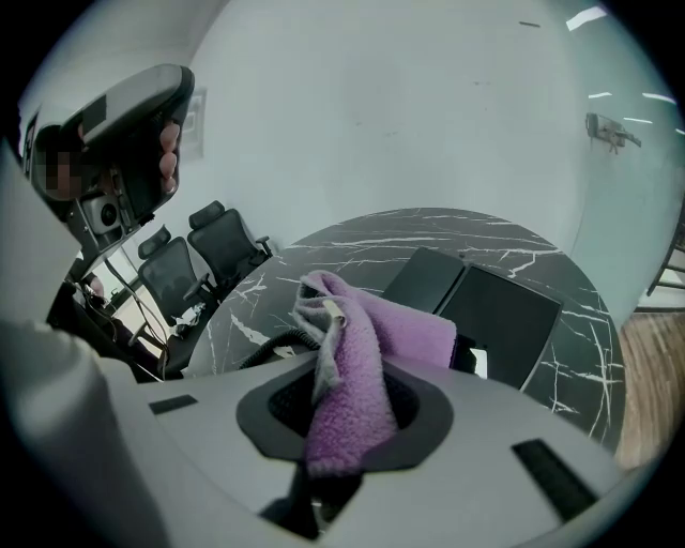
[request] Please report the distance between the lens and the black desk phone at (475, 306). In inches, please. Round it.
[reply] 3 in.
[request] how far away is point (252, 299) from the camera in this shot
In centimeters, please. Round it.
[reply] 34 cm.
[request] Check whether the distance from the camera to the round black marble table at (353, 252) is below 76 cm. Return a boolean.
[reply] True
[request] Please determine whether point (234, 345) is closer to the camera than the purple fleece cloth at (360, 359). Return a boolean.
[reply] False
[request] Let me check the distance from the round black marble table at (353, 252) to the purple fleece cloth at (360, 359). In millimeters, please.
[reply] 321 mm.
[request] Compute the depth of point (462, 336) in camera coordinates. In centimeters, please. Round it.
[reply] 8 cm.
